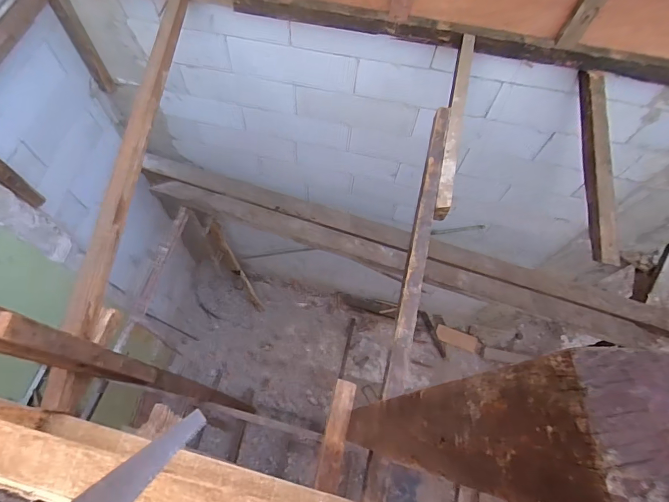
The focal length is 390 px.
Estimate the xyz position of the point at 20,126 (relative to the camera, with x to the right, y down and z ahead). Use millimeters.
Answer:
(-1331, -527, 1578)

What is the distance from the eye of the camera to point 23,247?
1.637 metres

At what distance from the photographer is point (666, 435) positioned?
157 millimetres

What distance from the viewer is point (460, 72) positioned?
1317 millimetres

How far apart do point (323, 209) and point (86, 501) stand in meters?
1.759

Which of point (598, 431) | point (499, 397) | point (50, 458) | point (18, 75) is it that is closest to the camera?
point (598, 431)

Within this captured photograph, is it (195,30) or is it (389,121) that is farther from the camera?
(389,121)

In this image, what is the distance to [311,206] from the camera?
213.4 centimetres

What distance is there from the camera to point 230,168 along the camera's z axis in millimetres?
2408

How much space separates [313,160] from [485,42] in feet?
3.484

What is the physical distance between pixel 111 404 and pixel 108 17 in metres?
2.084

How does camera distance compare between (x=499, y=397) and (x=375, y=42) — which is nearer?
(x=499, y=397)

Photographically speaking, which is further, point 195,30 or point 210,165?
point 210,165

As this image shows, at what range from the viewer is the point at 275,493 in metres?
0.792

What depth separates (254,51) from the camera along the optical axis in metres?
1.737

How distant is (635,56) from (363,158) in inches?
45.14

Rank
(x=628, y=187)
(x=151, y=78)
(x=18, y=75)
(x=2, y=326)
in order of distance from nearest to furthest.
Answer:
(x=2, y=326)
(x=151, y=78)
(x=18, y=75)
(x=628, y=187)

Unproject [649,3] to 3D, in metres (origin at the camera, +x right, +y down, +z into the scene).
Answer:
(0.939, -0.743, 1.250)

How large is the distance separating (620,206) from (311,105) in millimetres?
1606

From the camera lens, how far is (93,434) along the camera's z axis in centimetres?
82.4

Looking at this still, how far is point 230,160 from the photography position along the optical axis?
237.6cm

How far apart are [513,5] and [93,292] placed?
1.509m

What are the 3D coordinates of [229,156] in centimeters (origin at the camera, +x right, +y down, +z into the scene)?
(-64.0, -57.9, 235.7)
